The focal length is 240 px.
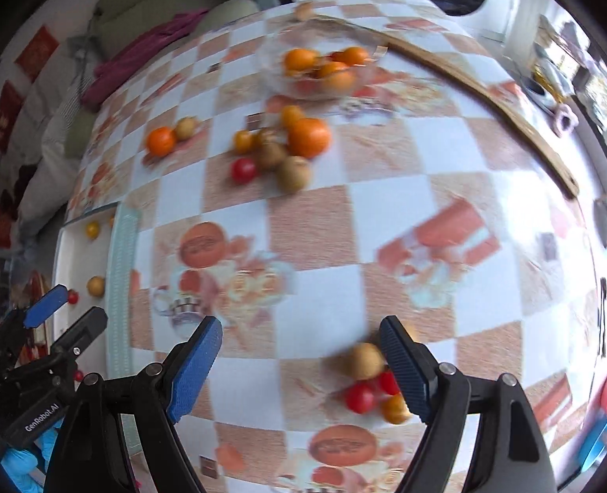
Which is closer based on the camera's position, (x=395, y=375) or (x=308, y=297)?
(x=395, y=375)

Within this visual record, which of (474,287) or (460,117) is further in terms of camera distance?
(460,117)

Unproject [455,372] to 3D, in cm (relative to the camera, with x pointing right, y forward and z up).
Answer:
(5.2, 6.3, -4.2)

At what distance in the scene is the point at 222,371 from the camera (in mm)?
171

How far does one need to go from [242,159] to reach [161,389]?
0.179 metres

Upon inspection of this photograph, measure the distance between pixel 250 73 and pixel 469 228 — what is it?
0.302 m

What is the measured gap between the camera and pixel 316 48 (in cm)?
22.1

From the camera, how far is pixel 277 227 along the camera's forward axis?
7.44 inches

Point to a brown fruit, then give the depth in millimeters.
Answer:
(363, 360), 132 millimeters

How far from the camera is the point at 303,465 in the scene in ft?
0.445

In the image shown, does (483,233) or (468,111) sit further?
(468,111)

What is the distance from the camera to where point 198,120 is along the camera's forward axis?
248 mm

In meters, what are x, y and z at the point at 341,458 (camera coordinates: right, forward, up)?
(0.030, 0.132, -0.163)

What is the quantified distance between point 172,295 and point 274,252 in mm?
107

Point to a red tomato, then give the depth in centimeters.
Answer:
[360,397], 13.1 centimeters

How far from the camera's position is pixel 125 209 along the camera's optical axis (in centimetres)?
20.8

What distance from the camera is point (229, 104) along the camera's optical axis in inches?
9.50

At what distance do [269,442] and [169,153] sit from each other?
31.5cm

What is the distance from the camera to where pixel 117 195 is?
25.7 centimetres
